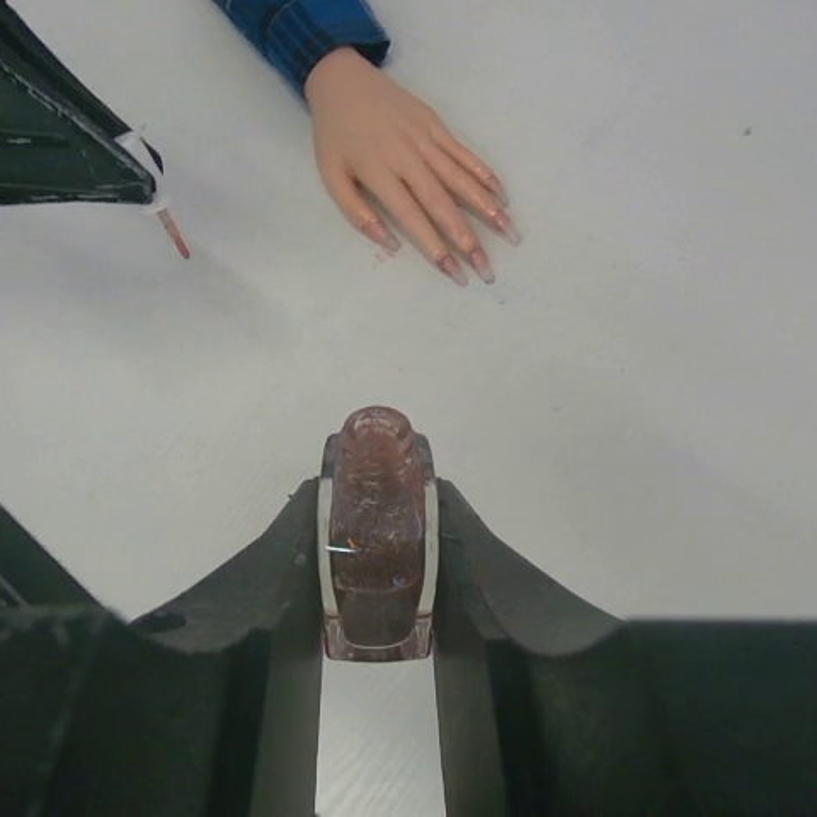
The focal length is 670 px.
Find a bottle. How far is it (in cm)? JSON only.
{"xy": [378, 622], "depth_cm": 11.6}
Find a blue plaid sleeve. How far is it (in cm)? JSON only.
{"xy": [291, 33], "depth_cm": 45.7}
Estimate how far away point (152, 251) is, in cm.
47.3
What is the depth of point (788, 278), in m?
0.393
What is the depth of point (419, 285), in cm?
43.0
